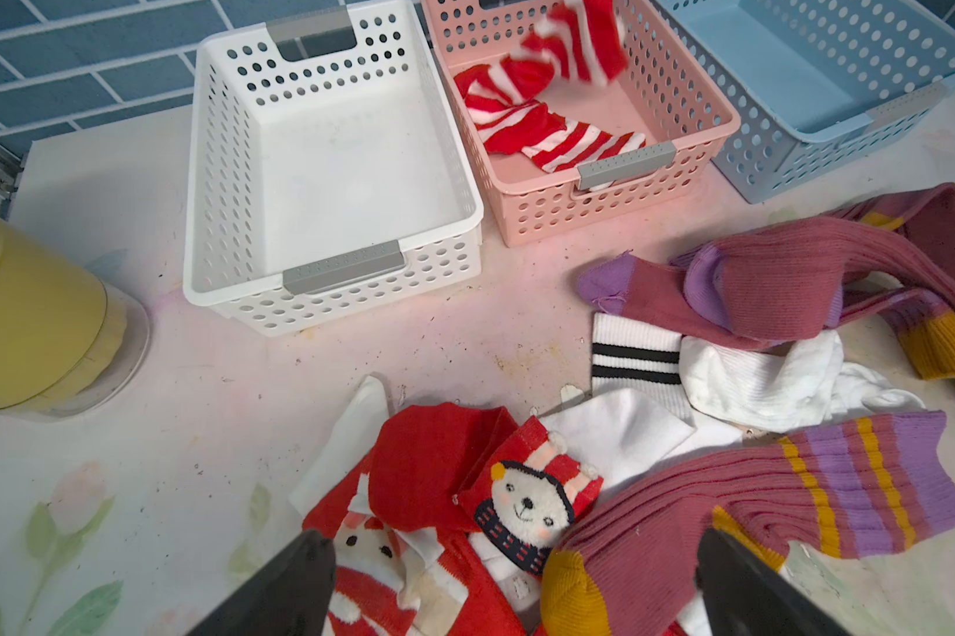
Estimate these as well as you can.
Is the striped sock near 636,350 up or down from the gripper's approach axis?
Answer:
Move the gripper down.
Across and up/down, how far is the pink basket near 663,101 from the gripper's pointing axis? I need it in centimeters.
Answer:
Move 14.9 cm to the right and 8.7 cm up.
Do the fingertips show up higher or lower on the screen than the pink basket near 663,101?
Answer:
In the shot, the fingertips appear lower than the pink basket near 663,101.
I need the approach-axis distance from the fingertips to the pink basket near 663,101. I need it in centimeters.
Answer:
Close to 37.8 cm.
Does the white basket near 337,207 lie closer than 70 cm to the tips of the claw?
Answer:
Yes.
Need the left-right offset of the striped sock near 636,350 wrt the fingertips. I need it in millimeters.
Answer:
About 99 mm to the right.
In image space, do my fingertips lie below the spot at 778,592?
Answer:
No.
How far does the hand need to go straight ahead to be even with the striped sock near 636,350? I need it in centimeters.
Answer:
I'd say 21.1 cm.
